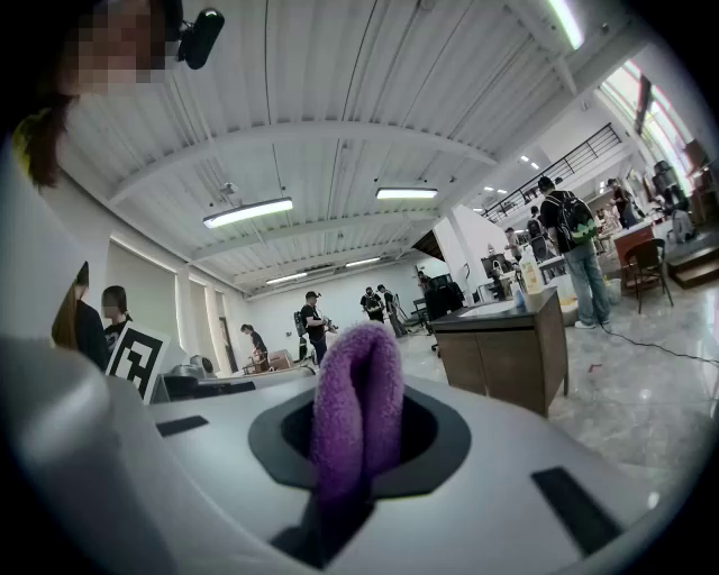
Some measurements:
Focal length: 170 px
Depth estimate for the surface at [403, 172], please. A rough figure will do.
about 2.36 m
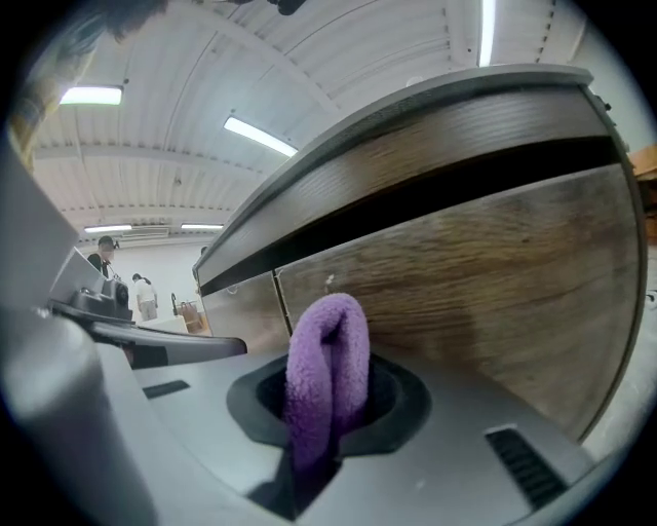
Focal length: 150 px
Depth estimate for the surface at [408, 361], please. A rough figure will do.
about 0.10 m
